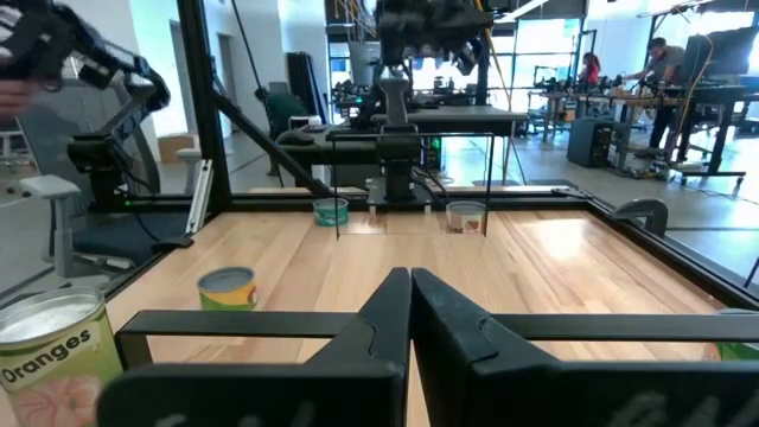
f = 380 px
gripper-frame up/down to the can at x=59, y=356: 11.7 cm down
the can at x=59, y=356 side relative to gripper (left/right): left
approach-axis distance from the fingertips to the can at x=59, y=356: 10.4 cm
